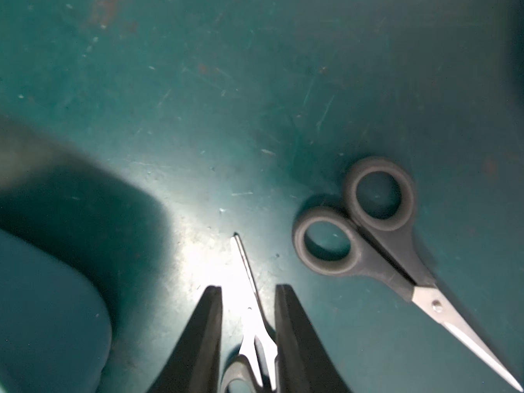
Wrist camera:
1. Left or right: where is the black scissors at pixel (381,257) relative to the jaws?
Right
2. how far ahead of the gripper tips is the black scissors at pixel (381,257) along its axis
About 3.5 cm
